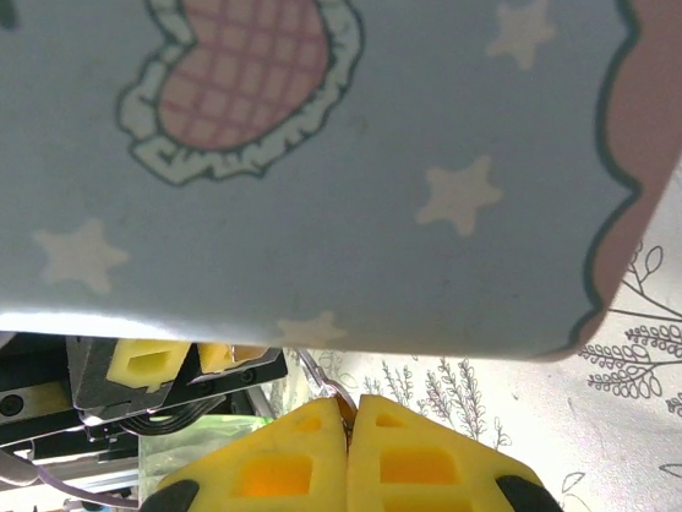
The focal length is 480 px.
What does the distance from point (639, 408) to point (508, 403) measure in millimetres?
36

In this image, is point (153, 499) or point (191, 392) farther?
point (191, 392)

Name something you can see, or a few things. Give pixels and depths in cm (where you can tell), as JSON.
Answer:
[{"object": "key", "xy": [328, 380]}, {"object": "tin box", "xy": [312, 131], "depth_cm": 3.8}]

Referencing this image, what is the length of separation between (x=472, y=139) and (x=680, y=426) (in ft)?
0.235

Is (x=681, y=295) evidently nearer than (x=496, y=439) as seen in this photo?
Yes

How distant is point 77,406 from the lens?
0.122m

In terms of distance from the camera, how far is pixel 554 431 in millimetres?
105

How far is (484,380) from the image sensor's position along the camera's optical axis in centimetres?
12.6

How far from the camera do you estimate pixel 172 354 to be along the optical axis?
0.412 ft

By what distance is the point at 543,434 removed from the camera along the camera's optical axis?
0.108 metres

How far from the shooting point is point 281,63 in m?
0.035

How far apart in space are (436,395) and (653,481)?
0.226ft

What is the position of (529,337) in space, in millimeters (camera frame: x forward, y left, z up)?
(49, -19, -8)

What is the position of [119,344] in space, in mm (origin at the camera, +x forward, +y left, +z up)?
(112, 52, -21)

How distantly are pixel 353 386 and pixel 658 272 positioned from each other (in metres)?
0.147

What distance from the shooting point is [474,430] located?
0.431 ft

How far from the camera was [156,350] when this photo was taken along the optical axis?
0.121m

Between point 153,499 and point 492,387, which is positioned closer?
point 153,499
